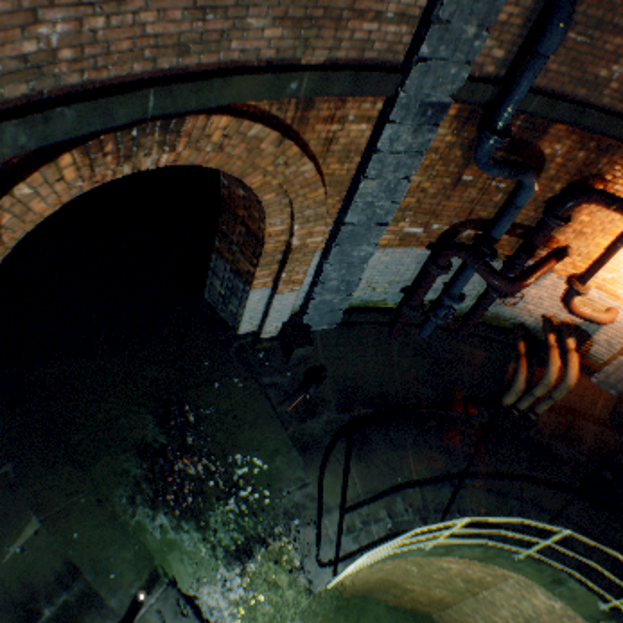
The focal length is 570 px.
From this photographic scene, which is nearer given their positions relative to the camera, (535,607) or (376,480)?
(376,480)

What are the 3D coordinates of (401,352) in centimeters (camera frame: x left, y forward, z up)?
(-151, 937, -66)

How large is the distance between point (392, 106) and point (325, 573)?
18.7 feet

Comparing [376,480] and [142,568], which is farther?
[376,480]

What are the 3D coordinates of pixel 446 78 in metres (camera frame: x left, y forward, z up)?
(-1.34, 5.44, 2.31)

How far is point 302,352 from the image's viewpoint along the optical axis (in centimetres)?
851

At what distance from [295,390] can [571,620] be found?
6004 millimetres

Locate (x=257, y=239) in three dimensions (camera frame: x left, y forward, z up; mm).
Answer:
(621, 7172, 901)

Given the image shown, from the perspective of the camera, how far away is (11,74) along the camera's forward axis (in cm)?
361

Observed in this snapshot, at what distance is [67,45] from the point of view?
146 inches

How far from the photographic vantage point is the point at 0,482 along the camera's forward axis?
6947mm

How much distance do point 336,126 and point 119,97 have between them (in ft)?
7.68

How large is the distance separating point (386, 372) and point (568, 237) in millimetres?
3475

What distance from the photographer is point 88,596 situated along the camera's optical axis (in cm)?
677

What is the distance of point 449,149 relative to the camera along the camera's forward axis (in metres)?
6.58

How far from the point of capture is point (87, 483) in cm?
750

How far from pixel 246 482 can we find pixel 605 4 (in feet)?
23.3

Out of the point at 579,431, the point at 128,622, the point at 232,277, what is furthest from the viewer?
the point at 579,431

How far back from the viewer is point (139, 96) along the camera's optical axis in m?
4.23

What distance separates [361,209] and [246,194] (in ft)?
4.40

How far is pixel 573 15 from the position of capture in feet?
17.4

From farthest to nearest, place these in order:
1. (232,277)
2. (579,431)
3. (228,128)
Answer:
1. (579,431)
2. (232,277)
3. (228,128)

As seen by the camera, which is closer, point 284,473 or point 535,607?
point 284,473
